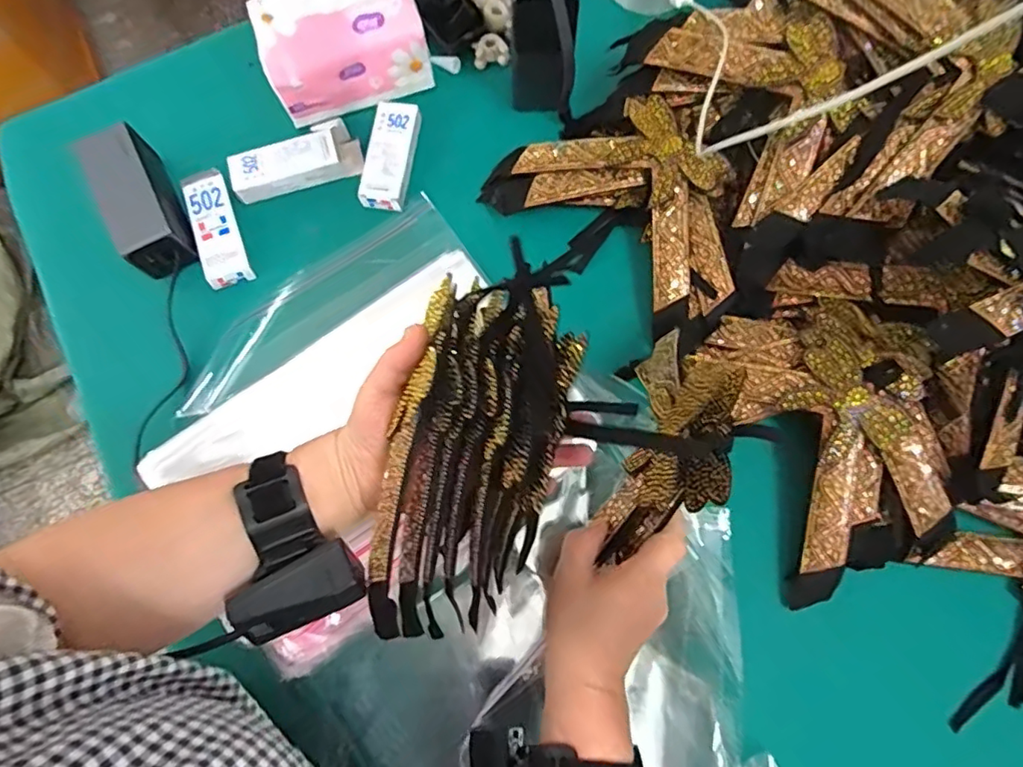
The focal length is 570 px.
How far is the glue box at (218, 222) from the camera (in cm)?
52.4
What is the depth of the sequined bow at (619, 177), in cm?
50.4
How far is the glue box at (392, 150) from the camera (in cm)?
53.9
